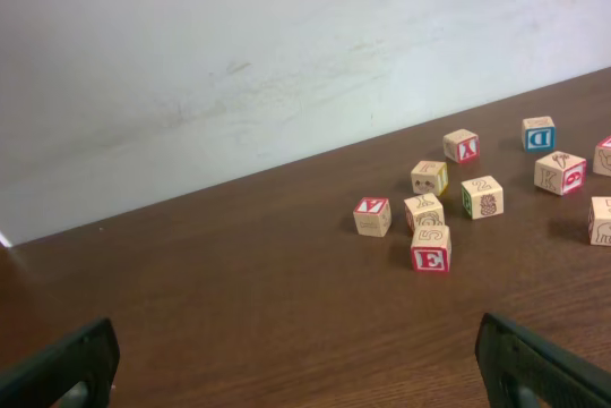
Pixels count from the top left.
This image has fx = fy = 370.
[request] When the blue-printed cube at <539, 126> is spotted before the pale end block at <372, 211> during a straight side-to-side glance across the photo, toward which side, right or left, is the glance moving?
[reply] left
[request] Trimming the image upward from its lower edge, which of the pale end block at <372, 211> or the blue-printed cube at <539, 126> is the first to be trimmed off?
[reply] the pale end block
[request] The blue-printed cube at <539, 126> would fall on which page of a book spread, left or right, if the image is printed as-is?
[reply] right
